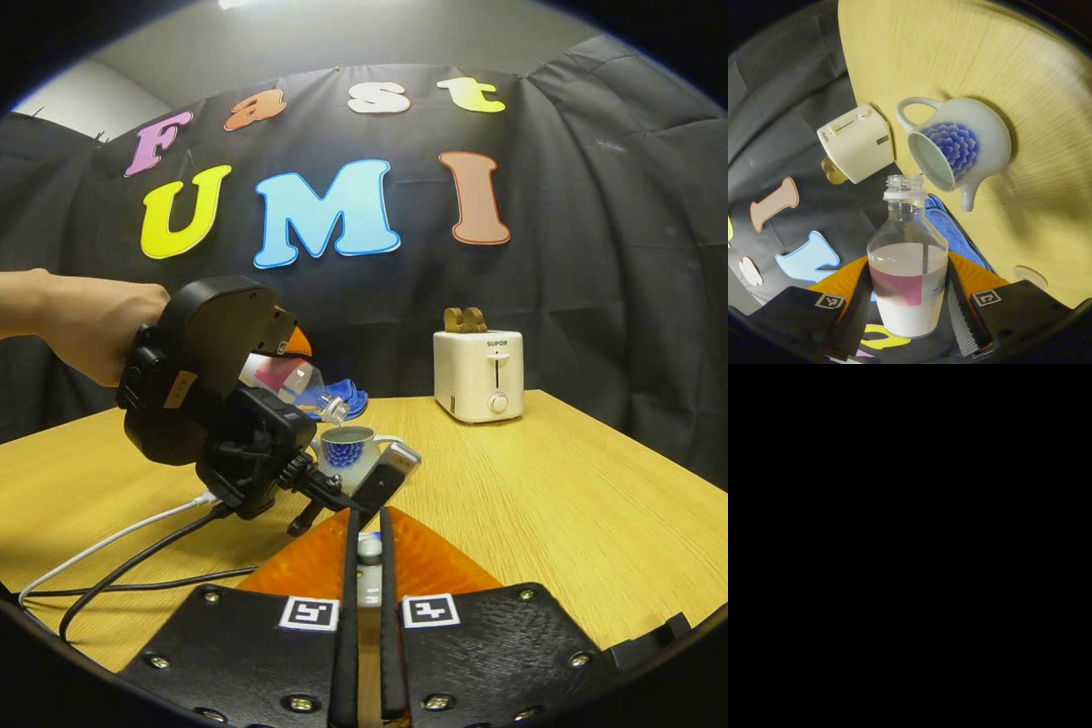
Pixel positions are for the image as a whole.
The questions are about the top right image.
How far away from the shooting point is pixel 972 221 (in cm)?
30.3

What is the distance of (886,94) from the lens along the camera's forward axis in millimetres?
249

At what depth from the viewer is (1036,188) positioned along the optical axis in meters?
0.12

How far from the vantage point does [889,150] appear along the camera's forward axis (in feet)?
1.45

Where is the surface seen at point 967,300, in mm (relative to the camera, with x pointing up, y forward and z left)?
(-74, 62, -33)

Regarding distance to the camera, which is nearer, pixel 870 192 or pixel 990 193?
pixel 990 193

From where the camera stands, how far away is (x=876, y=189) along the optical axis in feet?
1.78

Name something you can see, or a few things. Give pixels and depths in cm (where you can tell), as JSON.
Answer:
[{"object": "desk", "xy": [1059, 151]}, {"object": "coaster", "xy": [1030, 275]}, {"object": "water bottle", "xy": [907, 273]}, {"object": "blue cloth", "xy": [950, 227], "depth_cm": 39.5}, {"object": "teapot", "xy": [956, 144]}, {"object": "toaster", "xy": [856, 142], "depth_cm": 34.1}]

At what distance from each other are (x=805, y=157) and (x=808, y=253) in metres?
0.39

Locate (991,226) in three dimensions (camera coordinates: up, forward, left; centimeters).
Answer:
(-8.7, 24.5, -14.2)

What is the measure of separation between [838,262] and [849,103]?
61.4 centimetres

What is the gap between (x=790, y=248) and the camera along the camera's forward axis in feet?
1.46

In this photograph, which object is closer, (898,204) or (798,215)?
(898,204)

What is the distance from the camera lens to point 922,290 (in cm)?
8.6

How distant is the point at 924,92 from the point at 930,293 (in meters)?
0.23

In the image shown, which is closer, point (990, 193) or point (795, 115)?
point (990, 193)

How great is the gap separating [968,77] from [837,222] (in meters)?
0.55

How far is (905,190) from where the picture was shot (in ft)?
0.35
